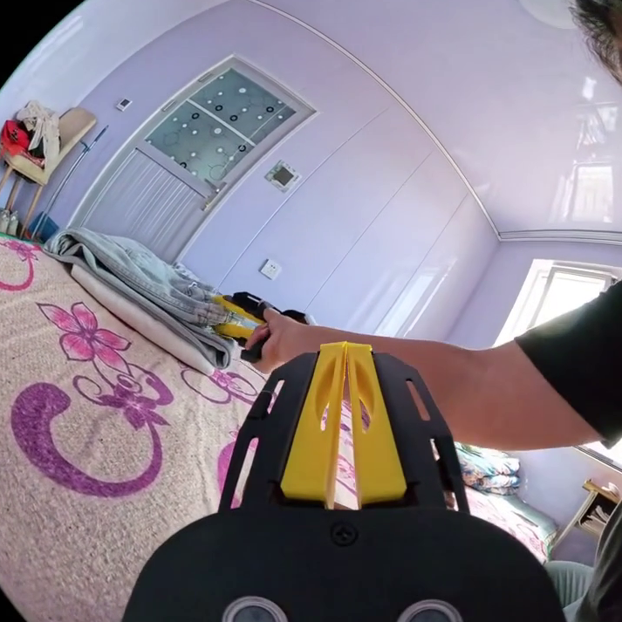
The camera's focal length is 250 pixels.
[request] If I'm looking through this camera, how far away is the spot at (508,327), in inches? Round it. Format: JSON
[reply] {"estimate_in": 76}
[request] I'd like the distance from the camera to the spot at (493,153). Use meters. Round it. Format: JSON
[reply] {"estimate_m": 1.67}
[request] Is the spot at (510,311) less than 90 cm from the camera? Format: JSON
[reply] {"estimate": false}
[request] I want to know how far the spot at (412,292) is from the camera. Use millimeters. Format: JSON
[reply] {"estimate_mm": 2243}
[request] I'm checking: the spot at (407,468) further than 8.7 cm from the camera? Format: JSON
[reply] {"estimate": false}
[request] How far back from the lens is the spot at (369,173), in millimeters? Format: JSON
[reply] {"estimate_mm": 1950}
